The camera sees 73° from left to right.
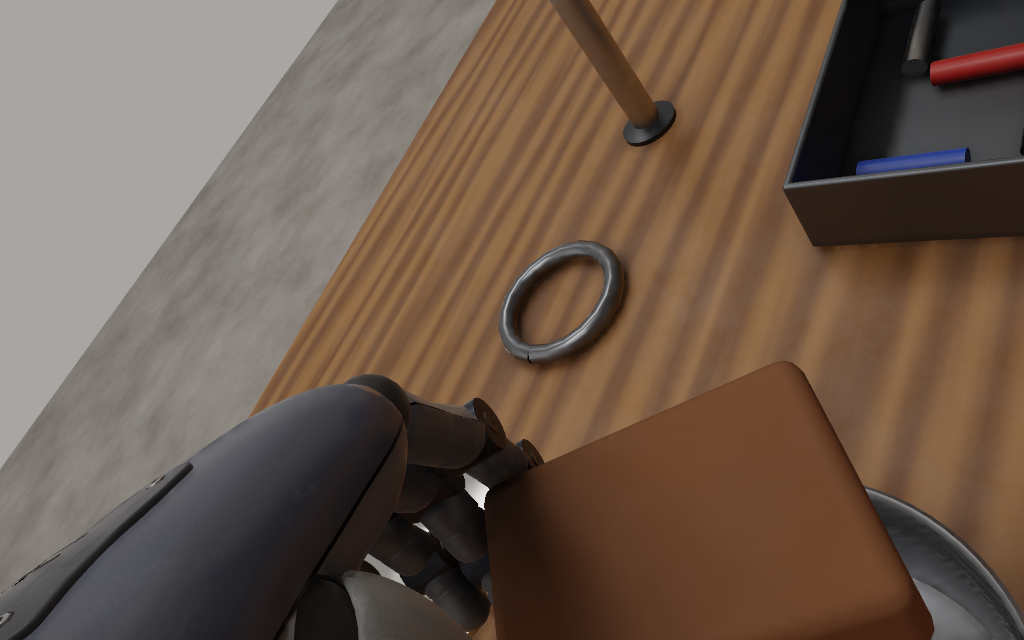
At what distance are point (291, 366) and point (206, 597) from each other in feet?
2.48

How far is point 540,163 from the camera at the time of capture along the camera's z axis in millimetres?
723

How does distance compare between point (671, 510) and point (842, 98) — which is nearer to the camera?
point (671, 510)

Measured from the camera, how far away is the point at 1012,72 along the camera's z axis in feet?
1.44

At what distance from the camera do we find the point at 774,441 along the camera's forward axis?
15.3cm

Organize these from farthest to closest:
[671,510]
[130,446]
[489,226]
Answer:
[130,446] → [489,226] → [671,510]

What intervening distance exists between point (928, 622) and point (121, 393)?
389.1 cm

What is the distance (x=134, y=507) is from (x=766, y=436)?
0.12 meters

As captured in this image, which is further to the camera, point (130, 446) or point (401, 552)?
point (130, 446)

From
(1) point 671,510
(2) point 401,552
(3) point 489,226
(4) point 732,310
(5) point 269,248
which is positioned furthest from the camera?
(5) point 269,248

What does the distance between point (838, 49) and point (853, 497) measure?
1.402 ft

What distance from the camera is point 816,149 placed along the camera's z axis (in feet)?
1.47

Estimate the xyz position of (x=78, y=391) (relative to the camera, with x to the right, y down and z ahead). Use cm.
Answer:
(-241.7, 39.9, 388.1)

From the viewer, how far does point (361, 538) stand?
0.352 ft

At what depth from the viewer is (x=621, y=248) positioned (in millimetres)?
573

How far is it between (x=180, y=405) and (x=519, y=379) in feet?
9.14

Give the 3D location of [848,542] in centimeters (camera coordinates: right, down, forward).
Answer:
(6.5, 4.3, 13.4)

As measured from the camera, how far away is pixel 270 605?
84 mm

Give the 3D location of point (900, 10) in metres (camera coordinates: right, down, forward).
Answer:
(0.295, -0.235, 0.528)

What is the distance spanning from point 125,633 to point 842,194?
42.1 centimetres

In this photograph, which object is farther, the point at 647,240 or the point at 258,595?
the point at 647,240

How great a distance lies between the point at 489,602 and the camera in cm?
20.3

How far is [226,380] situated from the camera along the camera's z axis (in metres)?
2.81
